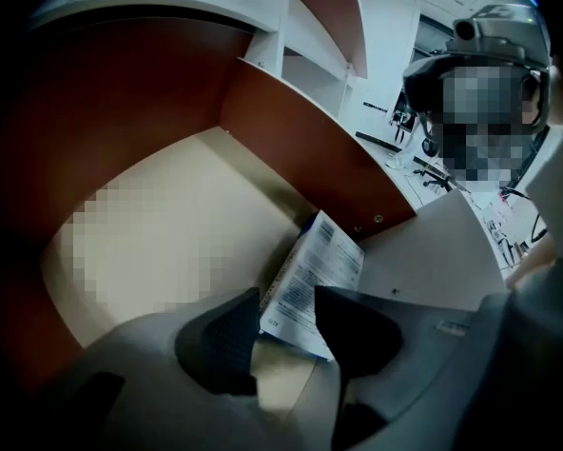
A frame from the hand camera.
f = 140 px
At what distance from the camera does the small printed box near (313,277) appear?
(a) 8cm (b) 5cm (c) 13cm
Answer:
(c)
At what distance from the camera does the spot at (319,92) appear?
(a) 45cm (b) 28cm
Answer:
(a)
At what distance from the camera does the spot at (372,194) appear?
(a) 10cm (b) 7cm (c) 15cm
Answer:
(c)
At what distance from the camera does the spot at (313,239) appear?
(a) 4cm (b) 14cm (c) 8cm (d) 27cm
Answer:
(b)
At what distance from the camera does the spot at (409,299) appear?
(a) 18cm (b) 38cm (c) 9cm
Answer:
(c)
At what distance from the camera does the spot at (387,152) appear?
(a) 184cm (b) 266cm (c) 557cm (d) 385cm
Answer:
(a)
